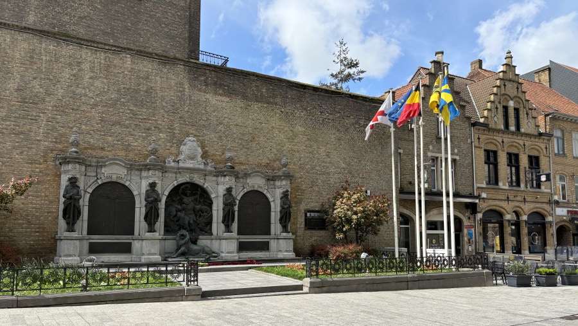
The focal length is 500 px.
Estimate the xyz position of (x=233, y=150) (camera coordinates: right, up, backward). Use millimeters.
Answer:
(-2287, 502, -20422)

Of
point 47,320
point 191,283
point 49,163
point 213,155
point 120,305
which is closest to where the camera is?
point 47,320

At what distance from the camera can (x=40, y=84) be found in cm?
1698

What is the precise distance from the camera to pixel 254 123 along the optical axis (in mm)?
21141

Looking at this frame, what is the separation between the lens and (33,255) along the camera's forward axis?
53.2 feet

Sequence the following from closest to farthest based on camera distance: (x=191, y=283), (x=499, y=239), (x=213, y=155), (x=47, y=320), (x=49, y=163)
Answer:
(x=47, y=320) < (x=191, y=283) < (x=49, y=163) < (x=213, y=155) < (x=499, y=239)

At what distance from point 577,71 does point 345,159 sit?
24719 mm

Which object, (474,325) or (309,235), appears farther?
(309,235)

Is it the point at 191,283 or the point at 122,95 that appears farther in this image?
the point at 122,95

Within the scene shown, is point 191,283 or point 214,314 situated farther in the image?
point 191,283

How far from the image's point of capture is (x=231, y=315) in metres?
9.62

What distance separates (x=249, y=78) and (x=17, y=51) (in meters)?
8.82

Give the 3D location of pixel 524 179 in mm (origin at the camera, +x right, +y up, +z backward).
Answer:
(14579, -1034, -30719)

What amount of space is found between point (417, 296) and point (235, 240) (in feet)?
26.9

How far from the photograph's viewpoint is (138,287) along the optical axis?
1123cm

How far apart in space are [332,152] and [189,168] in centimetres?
706

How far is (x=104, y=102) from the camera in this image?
18016mm

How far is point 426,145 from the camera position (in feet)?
89.9

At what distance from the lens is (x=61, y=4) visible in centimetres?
2134

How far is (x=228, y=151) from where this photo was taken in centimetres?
2006

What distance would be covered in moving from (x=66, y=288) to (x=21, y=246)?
6953 mm

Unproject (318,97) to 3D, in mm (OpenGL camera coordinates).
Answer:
(1391, 3052, -23109)

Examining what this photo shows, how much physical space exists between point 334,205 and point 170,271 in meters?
11.1
